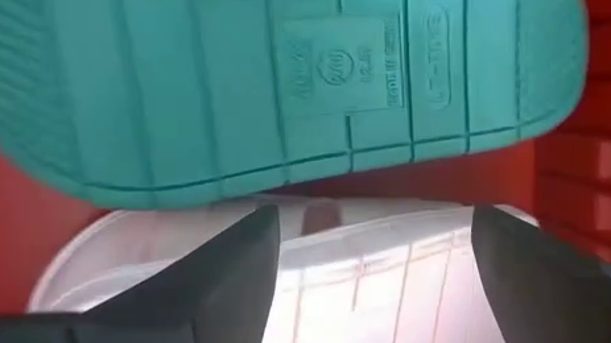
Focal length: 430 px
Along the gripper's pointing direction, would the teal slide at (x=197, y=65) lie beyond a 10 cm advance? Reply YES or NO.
NO
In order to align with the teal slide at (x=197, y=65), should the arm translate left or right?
Left
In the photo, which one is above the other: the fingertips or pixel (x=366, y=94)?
Pixel (x=366, y=94)
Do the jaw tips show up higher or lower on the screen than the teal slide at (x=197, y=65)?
Lower
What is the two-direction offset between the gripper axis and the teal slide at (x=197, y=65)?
6.2 cm to the left, then 2.9 cm up
